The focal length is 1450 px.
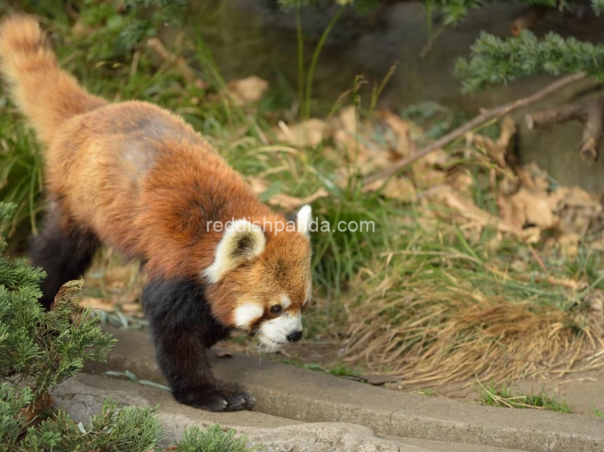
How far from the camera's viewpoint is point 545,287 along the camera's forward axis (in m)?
8.89

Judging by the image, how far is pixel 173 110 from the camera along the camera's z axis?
1161 centimetres

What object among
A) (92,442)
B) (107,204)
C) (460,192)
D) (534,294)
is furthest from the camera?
(460,192)

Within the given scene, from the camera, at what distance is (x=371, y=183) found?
10.4 m

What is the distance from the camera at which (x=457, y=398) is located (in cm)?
751

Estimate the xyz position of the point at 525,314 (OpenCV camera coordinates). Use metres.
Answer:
(1.25, 0.50, 8.13)

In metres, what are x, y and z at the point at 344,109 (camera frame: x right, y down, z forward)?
(0.36, -0.99, 12.31)

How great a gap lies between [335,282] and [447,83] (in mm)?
2855

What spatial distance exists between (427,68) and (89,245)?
4592mm

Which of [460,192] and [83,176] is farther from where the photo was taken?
[460,192]

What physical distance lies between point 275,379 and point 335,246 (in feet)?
7.48

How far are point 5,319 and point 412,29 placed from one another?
6885mm

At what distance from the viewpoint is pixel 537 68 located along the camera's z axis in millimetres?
8167

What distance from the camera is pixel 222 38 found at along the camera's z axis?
12456 mm

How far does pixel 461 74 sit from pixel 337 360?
211cm

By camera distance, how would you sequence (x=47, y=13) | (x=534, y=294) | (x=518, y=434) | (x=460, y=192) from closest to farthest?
(x=518, y=434) < (x=534, y=294) < (x=460, y=192) < (x=47, y=13)

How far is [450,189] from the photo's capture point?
10571mm

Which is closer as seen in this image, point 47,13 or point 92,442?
point 92,442

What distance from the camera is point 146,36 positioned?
10156 millimetres

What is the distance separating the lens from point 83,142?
780 cm

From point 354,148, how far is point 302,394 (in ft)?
14.9

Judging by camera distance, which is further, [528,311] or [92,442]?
[528,311]

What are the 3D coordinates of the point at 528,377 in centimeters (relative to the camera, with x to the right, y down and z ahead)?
(120, 81, 771)
